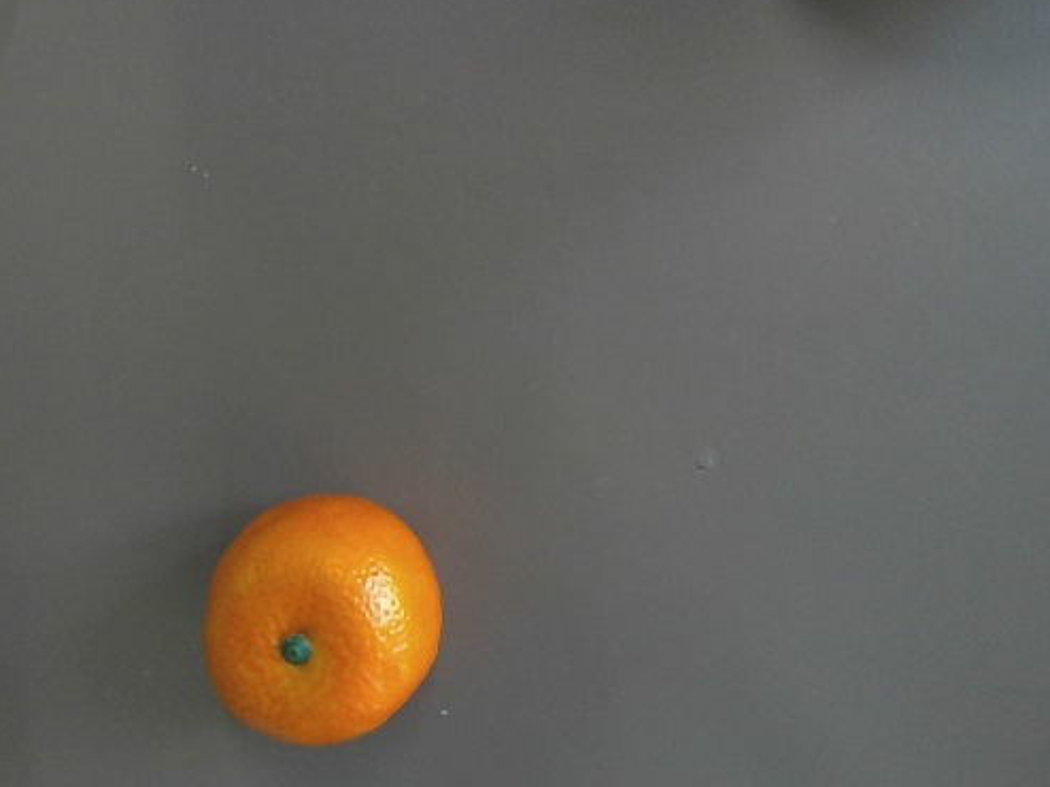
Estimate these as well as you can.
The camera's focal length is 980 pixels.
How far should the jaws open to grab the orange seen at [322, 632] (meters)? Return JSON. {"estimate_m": 0.070}
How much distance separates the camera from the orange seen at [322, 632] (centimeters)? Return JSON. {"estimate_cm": 28.4}
